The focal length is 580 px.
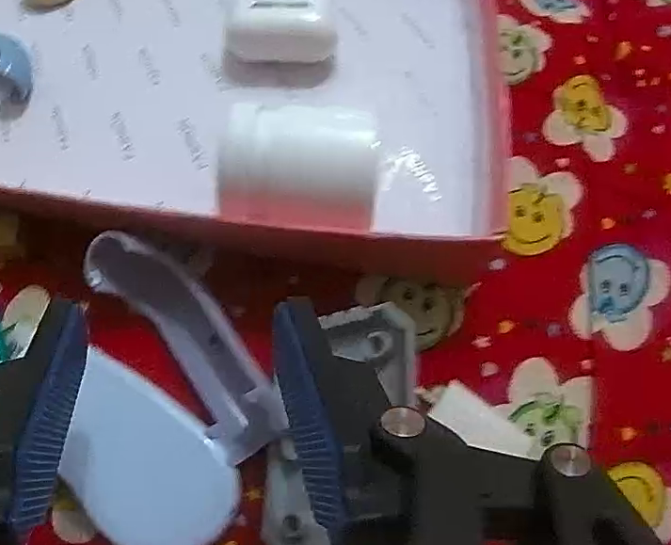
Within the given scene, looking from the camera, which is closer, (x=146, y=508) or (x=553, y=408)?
(x=146, y=508)

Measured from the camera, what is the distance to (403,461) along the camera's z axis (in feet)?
0.263

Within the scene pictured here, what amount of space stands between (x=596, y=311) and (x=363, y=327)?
0.084 m

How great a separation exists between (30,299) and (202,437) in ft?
0.249

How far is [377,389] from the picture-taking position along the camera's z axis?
0.314 ft

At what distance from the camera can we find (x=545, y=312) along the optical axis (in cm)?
17.9

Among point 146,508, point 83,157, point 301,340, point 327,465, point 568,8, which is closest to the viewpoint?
point 327,465

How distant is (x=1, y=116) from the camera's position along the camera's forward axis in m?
0.197

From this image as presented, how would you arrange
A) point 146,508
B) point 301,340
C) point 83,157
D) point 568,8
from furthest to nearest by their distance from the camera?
point 568,8 > point 83,157 > point 146,508 > point 301,340

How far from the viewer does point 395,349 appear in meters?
0.145

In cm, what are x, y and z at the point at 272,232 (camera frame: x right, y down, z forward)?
(-1.7, -1.0, 15.3)

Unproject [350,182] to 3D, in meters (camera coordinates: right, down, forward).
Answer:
(0.004, -0.023, 0.150)

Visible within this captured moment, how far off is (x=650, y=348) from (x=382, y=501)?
129 mm

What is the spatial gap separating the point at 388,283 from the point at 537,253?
53mm

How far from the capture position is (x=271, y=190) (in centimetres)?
15.2

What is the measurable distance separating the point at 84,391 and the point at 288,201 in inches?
3.03

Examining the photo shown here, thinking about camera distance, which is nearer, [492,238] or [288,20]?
[492,238]

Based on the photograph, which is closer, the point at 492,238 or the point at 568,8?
the point at 492,238

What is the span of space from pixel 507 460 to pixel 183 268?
0.110 meters

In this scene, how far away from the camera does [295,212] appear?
0.504ft

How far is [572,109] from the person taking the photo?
0.690 ft

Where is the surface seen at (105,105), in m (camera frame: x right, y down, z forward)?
(-0.086, -0.063, 0.201)

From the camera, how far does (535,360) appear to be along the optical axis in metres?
0.172
